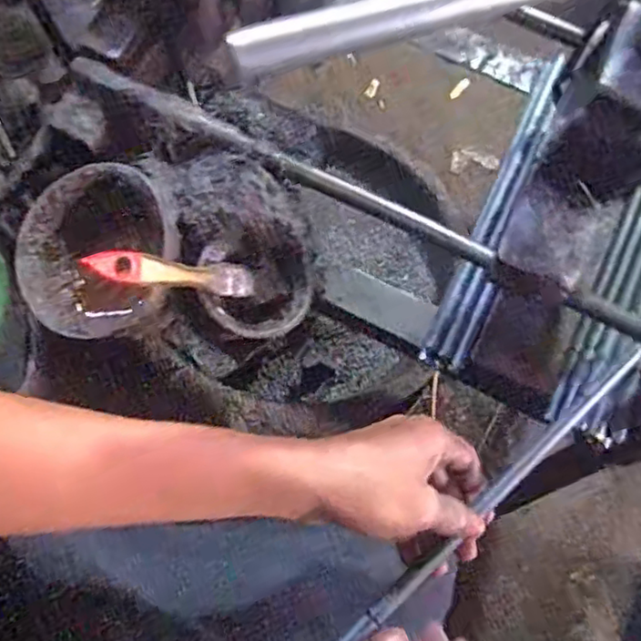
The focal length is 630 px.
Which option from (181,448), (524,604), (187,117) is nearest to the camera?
(181,448)

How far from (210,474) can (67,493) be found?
7.3 centimetres

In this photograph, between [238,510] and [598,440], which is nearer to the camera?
[238,510]

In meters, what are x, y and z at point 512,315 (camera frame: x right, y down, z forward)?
(0.155, -0.004, 0.506)

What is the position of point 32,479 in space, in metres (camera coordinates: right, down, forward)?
(-0.145, 0.080, 0.315)

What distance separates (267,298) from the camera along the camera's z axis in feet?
1.615

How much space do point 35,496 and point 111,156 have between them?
25.8 centimetres

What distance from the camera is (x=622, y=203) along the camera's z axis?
0.521 metres

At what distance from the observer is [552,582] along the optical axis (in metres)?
1.071

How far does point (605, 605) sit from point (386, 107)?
999 mm

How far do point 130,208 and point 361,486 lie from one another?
27.5 cm

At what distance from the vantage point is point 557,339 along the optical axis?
492mm

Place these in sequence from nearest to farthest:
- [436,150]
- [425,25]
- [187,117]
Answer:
[425,25] → [187,117] → [436,150]

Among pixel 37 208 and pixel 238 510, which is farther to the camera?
pixel 37 208

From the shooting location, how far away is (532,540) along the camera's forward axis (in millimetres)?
1093

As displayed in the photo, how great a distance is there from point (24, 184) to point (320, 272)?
24.5 cm

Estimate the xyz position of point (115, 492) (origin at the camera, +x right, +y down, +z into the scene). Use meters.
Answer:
(-0.108, 0.090, 0.329)

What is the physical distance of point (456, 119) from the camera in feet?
4.232

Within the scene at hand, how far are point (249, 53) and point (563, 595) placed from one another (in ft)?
3.573

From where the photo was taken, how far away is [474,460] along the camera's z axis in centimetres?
40.5

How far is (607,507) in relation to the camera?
3.612 ft

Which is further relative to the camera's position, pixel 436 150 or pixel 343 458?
pixel 436 150

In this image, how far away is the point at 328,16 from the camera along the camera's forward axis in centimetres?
24.1
